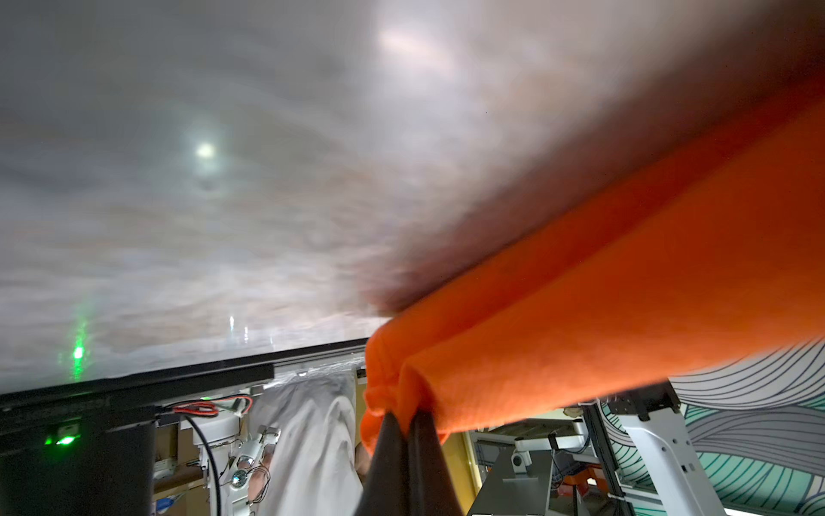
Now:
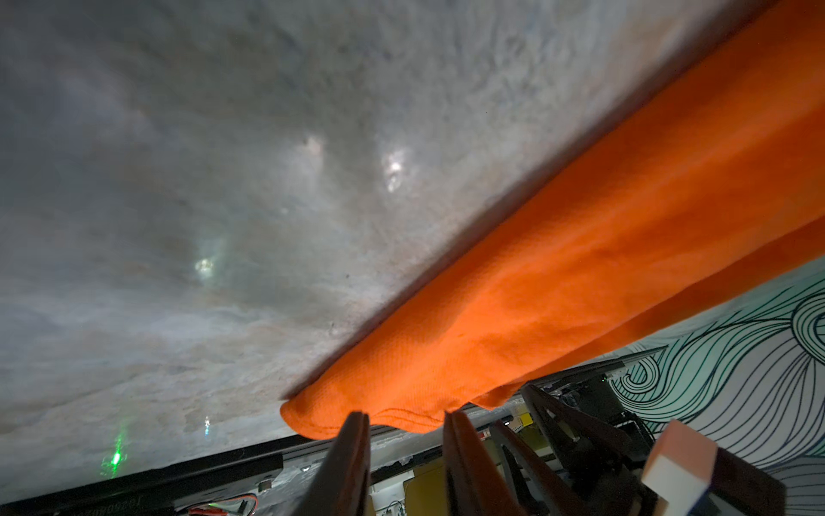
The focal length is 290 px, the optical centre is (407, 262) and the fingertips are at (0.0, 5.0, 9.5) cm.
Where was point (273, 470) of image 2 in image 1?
[267, 378]
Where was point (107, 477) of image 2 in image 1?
[69, 380]
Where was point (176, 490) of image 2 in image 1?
[153, 393]
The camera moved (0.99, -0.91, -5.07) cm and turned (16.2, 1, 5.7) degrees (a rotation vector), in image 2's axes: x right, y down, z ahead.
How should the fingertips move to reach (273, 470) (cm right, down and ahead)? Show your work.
Match in image 1: (267, 378)
Lens distortion: small, but non-square pixels can throw off triangulation
Depth: about 20.4 cm
Right of the camera: about -9.4 cm
Down from the camera: about 13.7 cm
From the fingertips = (right, down, depth) - fingertips = (-9.4, 13.7, 20.4) - (0.0, 5.0, 9.5) = (-9.4, 8.7, 10.9) cm
Between the fingers? no
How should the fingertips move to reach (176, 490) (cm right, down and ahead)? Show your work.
Match in image 1: (153, 393)
Lens distortion: small
Without the rotation = (153, 393) rotated by (-16.2, -1, -5.7) degrees = (109, 547)
Disparity in x = 109 - 176 = -67 px
Pixels from centre = 109 - 407 = -298 px
Depth = (focal length * move right - pixels from centre * move ahead) / disparity = (290 * 0.99 - (-298) * (-5.07)) / (-67) = (287.1 - 1510.86) / (-67) = -1223.76 / (-67) = 18.3 cm
Right of the camera: about -14.7 cm
Down from the camera: about 13.5 cm
From the fingertips = (right, down, depth) - fingertips = (-14.7, 13.5, 18.3) - (0.0, 5.0, 9.5) = (-14.7, 8.5, 8.8) cm
Between the fingers? no
